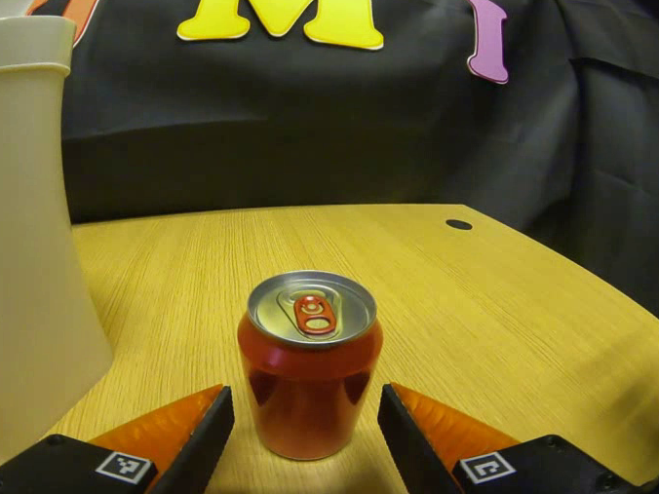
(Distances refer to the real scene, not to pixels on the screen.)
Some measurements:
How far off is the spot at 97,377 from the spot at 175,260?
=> It comes to 208 mm.
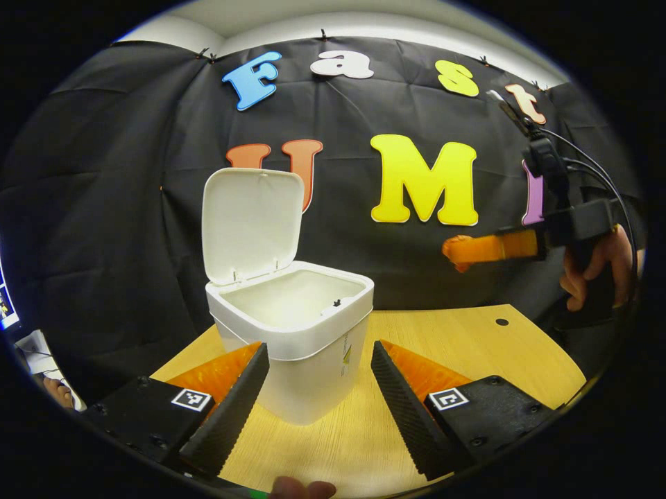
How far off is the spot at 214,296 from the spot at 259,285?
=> It comes to 97 mm.
